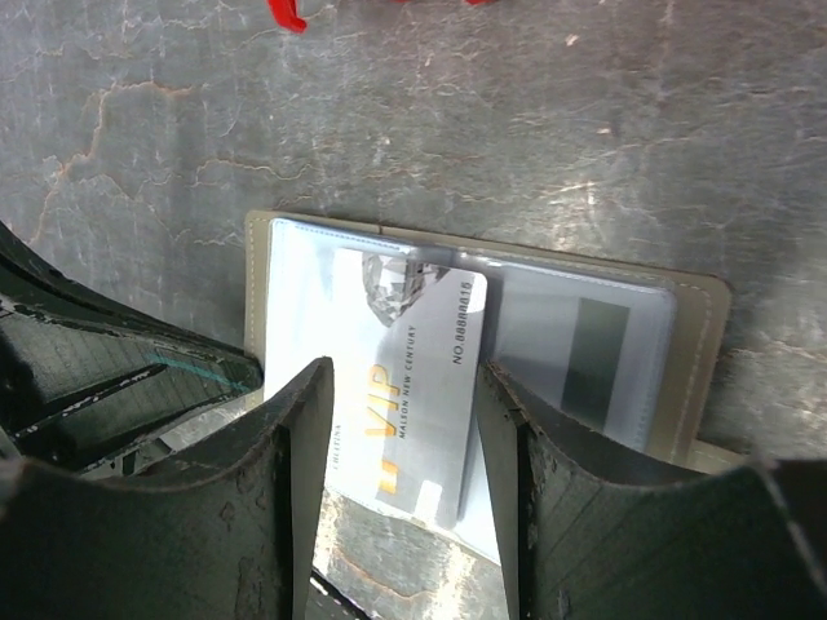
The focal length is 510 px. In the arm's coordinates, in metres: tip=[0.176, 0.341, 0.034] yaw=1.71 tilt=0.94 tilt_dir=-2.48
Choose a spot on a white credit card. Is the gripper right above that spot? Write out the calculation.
White credit card: at (394, 317)
Where the gripper would land: (432, 362)
Gap right in the image ~ -0.013 m
Gap up in the image ~ 0.014 m
Image right, in the arm's axes = (cos(yaw), sin(yaw)) = (cos(1.71), sin(1.71)) = (-0.139, 0.990)
Image up, in the arm's axes = (-sin(yaw), cos(yaw)) = (-0.990, -0.139)
Move = gap right * image right + gap up * image up = -0.013 * (-0.139, 0.990) + 0.014 * (-0.990, -0.139) = (-0.012, -0.015) m
Target = tip + move = (0.176, 0.341) + (-0.012, -0.015) = (0.164, 0.326) m
Length of the move = sqrt((-0.012)**2 + (-0.015)**2) = 0.019 m
Lined up (within 0.02 m)? 0.019 < 0.02, so yes
